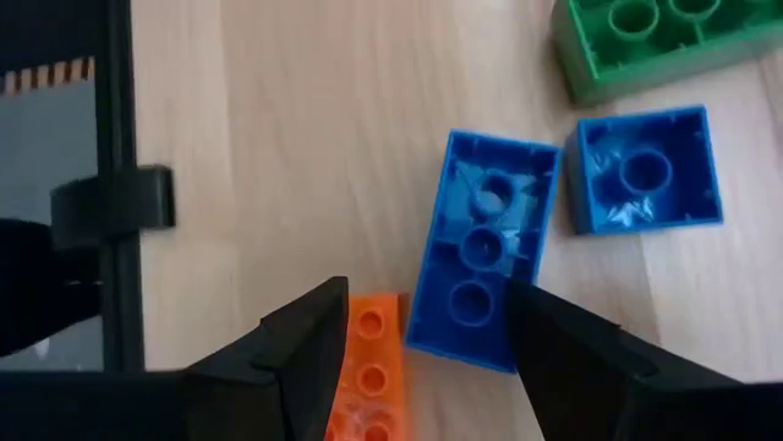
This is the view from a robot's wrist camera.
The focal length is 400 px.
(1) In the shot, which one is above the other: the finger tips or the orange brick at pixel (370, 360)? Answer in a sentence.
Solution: In the shot, the finger tips are above the orange brick at pixel (370, 360).
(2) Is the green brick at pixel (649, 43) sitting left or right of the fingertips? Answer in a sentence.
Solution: To grasp the green brick at pixel (649, 43), the jaws have to slide right.
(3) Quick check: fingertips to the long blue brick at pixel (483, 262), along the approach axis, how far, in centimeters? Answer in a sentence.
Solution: Measured along the approach axis, the fingertips are short of the long blue brick at pixel (483, 262) by 0.7 cm.
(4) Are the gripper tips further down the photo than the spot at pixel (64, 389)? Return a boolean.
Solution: False.
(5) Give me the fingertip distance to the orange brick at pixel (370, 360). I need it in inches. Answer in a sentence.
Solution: The orange brick at pixel (370, 360) is located 1.2 in from the end effector's fingertips.
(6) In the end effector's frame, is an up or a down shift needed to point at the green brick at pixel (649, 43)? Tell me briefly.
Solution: Move up.
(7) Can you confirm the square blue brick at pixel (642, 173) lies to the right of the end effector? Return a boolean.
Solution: True
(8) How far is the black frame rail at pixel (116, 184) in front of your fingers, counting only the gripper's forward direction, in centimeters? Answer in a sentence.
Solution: Ignoring sideways offset, the black frame rail at pixel (116, 184) is ahead of the fingertips along the gripper's pointing direction by 6.1 cm.
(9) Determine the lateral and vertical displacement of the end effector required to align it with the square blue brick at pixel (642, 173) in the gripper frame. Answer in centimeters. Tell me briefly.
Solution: Shift 6.0 cm right and 3.0 cm up.
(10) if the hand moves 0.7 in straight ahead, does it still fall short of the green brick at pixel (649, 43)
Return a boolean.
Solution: True
